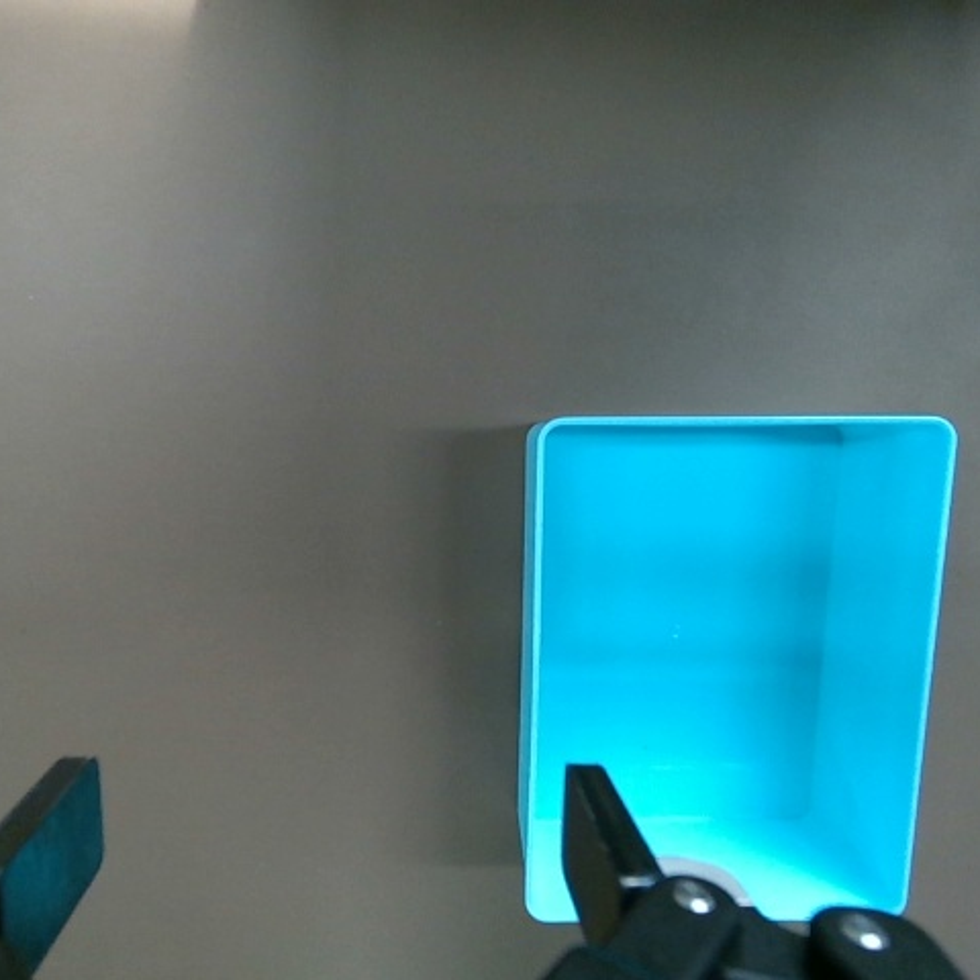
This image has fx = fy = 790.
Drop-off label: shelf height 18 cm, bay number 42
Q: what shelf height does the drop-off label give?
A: 18 cm
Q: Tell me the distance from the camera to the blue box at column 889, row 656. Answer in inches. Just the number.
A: 20.3
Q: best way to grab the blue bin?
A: pinch one side wall at the rim
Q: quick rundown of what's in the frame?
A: An open, bright blue rectangular bin sits on a plain grey surface, right of centre. Black gripper fingers poke in along the bottom edge, one of them overlapping the bin. A pale curved shape is partly visible behind that finger.
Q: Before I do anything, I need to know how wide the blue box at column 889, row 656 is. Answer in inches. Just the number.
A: 9.9
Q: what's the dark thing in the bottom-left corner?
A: a gripper finger
